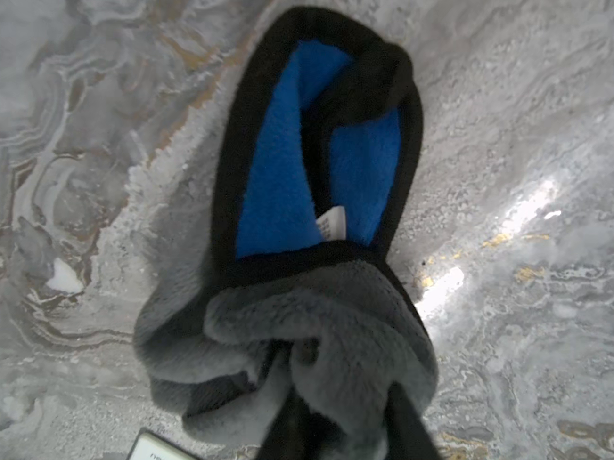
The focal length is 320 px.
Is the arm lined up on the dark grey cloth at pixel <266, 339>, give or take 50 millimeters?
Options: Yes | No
Yes
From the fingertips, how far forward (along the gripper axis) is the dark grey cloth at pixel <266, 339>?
7 millimeters
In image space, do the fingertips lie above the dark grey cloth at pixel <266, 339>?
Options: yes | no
no
